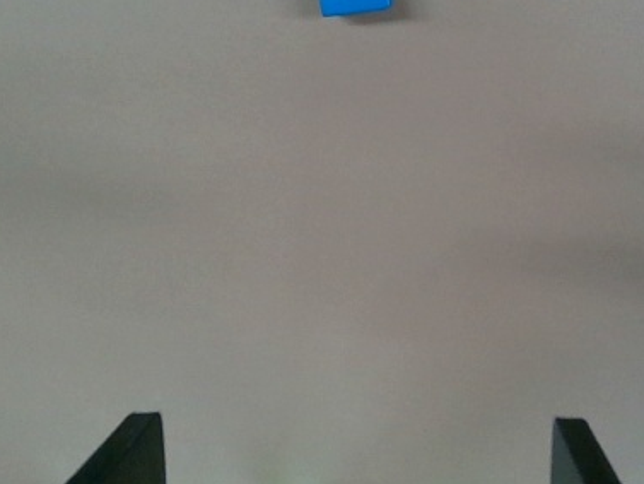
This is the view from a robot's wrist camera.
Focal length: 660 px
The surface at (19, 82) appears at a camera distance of 56.3 cm.
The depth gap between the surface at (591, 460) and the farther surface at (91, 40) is 41.7 cm.
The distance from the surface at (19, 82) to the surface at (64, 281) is 17.9 cm.
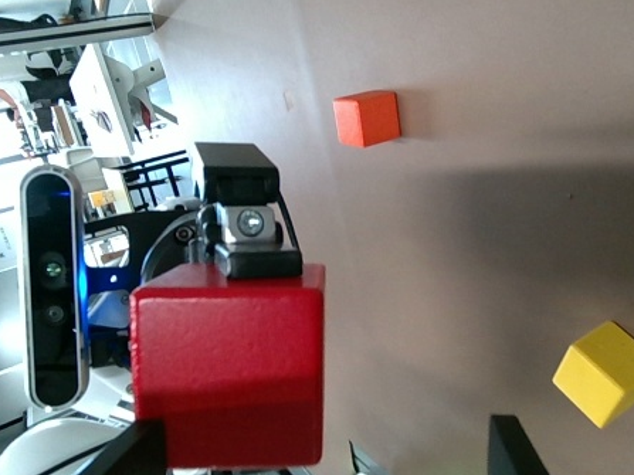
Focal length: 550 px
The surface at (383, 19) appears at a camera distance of 53.5 cm.
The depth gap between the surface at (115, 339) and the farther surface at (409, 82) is 17.5 cm.
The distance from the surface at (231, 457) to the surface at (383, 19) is 48.0 cm.
